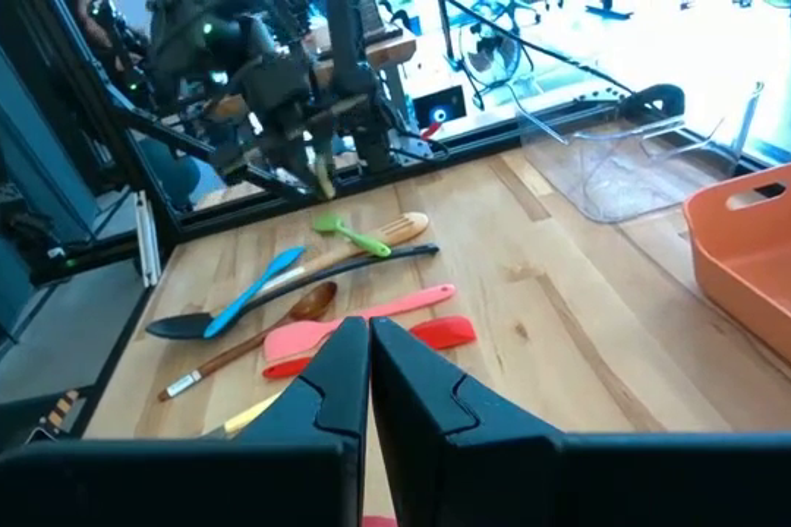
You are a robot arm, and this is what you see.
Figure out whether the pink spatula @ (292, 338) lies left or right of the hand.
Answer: left
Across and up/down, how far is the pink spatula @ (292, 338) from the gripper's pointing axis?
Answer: Left: 0.051 m / down: 0.198 m
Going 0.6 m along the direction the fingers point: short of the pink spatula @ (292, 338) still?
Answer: No
